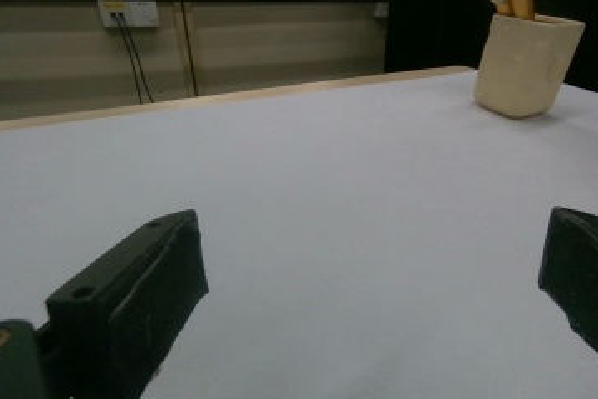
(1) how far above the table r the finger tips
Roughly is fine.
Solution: 0.09 m.
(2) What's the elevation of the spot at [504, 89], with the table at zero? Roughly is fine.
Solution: 0.03 m.
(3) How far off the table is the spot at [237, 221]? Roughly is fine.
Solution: 0.00 m.
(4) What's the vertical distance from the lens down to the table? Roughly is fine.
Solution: 0.15 m.
